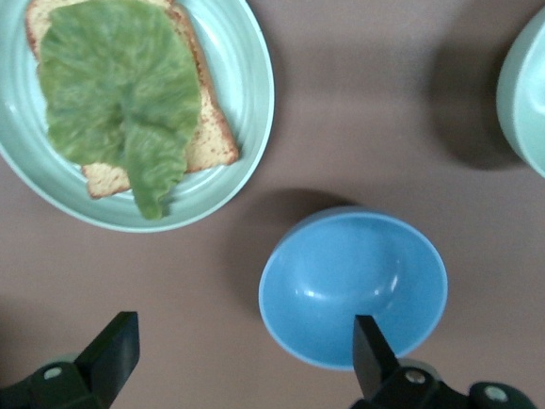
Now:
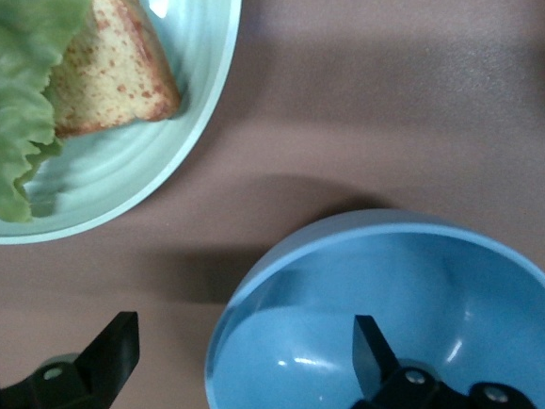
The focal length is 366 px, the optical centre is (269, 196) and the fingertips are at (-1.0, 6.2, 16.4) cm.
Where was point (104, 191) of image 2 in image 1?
[197, 201]
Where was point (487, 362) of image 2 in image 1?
[411, 289]
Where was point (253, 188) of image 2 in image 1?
[278, 195]
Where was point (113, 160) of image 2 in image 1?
[201, 184]
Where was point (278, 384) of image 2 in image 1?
[295, 306]
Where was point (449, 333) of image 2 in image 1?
[391, 273]
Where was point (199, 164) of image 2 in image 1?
[249, 184]
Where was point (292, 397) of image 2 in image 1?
[303, 314]
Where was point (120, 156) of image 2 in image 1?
[205, 181]
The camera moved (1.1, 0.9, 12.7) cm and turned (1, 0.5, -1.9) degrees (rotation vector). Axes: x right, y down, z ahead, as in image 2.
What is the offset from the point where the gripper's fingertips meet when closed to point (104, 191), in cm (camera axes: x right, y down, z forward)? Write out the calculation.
Same point in image 1: (197, 201)
Lens distortion: small
Without the rotation = (197, 201) rotated by (-1, -0.5, 1.9) degrees = (193, 205)
Shift in x = 193 − 104 = 89 px
Pixels from centre = 193 − 269 = -76 px
Depth = (focal length × move right − pixels from centre × move ahead) / shift = (366 × 1.1 − (-76) × 12.7) / 89 = (402.6 − (-965.2)) / 89 = 1367.8 / 89 = 15.4 cm
Right of the camera = (x − centre x) × depth / focal length = (104 − 269) × 15.4 / 366 = -6.9 cm
Down from the camera = (y − centre y) × depth / focal length = (191 − 196) × 15.4 / 366 = -0.2 cm
From the fingertips = (right, down, depth) − fingertips = (-6.9, -0.2, 15.4) − (-1.0, 6.2, 16.4) = (-5.9, -6.4, -1.0) cm
Would closing now pinch that exact spot? no
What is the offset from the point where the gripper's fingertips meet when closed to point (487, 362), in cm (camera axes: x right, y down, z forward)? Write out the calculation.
Same point in image 1: (411, 289)
Lens distortion: small
Without the rotation = (411, 289) rotated by (-1, -0.5, 1.9) degrees = (405, 300)
Shift in x = 405 − 487 = -82 px
Pixels from centre = 405 − 269 = 136 px
Depth = (focal length × move right − pixels from centre × move ahead) / shift = (366 × 1.1 − 136 × 12.7) / (-82) = (402.6 − 1727.2) / (-82) = -1324.6 / (-82) = 16.2 cm
Right of the camera ≈ 9.8 cm
Down from the camera ≈ 7.4 cm
From the fingertips = (right, down, depth) − fingertips = (9.8, 7.4, 16.2) − (-1.0, 6.2, 16.4) = (10.8, 1.2, -0.2) cm
Would closing now pinch that exact spot? no
